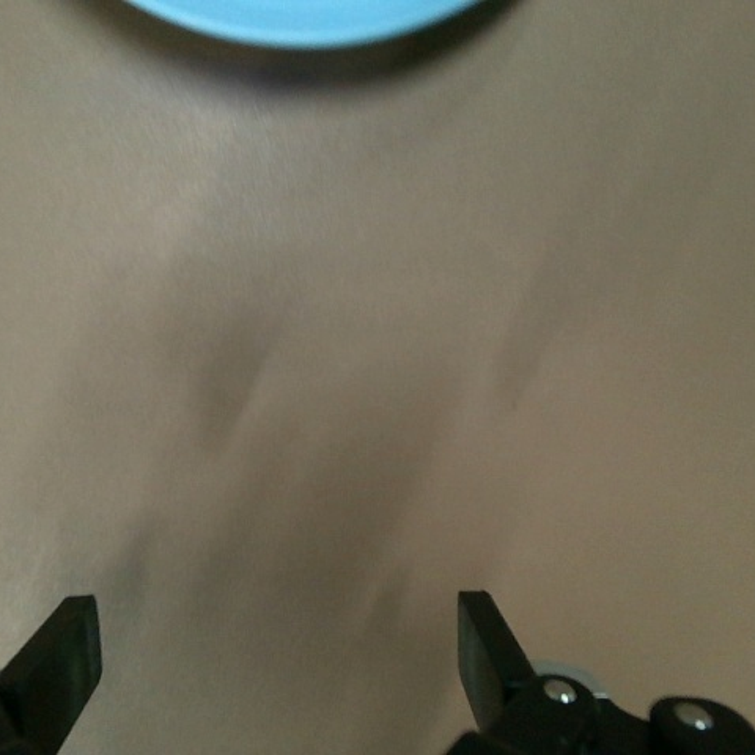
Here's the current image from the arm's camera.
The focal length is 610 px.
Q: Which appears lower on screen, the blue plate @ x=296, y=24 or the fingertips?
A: In the photo, the fingertips appear lower than the blue plate @ x=296, y=24.
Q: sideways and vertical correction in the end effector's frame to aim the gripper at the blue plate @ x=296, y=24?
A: Move the gripper 5 mm to the right and 157 mm up.
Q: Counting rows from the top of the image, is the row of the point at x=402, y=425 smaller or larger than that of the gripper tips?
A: The row number is smaller for the point at x=402, y=425.
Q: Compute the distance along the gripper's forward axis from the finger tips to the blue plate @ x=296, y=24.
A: Close to 22 mm.
